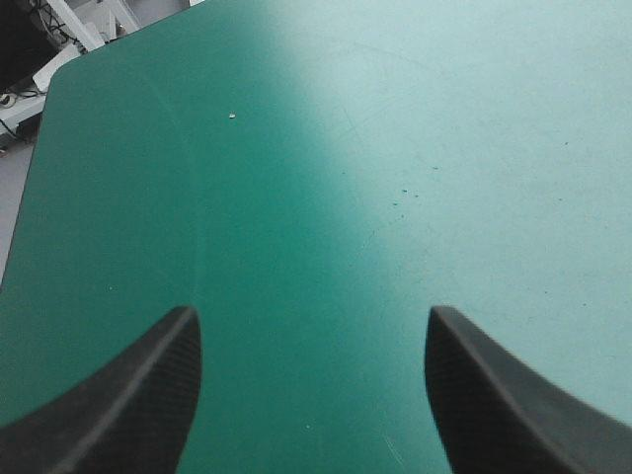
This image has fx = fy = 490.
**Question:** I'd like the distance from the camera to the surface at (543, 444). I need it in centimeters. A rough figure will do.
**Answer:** Roughly 7 cm

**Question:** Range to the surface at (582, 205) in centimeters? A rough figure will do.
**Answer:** Roughly 32 cm

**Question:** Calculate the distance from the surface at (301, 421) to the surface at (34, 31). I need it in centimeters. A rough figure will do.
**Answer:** Roughly 248 cm

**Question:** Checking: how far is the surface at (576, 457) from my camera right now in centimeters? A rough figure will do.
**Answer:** Roughly 6 cm

